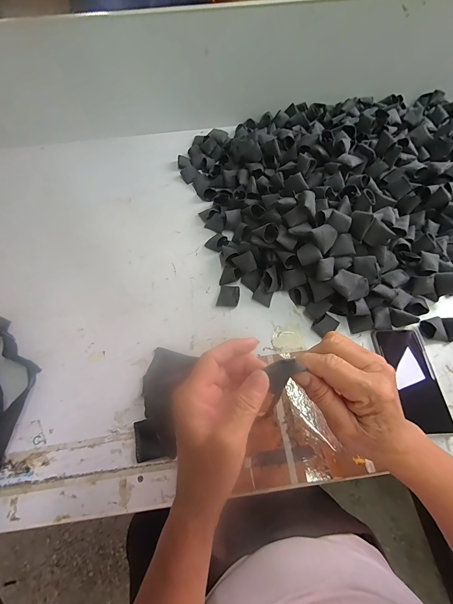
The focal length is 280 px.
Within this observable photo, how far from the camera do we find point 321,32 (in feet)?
2.31

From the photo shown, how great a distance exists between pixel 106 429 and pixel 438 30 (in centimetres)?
113.9

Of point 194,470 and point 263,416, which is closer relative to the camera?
point 194,470

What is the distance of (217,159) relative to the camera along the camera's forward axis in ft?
2.37

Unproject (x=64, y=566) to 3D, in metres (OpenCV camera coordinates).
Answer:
(-0.540, 0.883, 0.945)

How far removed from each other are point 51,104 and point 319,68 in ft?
2.52

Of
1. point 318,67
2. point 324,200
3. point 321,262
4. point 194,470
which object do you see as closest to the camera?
point 194,470

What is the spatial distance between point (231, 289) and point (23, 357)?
0.37 metres

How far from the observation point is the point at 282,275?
0.52 m

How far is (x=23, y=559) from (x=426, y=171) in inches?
65.85

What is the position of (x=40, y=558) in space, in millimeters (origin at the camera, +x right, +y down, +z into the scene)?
(-643, 887, 980)

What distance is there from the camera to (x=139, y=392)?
453 mm

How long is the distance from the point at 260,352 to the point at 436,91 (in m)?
0.88

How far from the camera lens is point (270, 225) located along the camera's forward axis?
0.50 metres

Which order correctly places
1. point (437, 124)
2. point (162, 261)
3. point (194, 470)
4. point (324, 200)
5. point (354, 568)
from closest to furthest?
1. point (194, 470)
2. point (354, 568)
3. point (324, 200)
4. point (162, 261)
5. point (437, 124)

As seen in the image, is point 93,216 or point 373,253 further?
point 93,216

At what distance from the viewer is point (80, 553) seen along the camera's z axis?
0.97 metres

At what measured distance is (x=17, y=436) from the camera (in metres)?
0.42

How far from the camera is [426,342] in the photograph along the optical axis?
47.3cm

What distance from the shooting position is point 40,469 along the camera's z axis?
1.328 ft

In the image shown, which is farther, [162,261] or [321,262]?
[162,261]

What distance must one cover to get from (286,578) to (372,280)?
1.371ft

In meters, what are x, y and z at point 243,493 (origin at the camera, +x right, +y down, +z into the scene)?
(0.022, 0.255, 0.379)
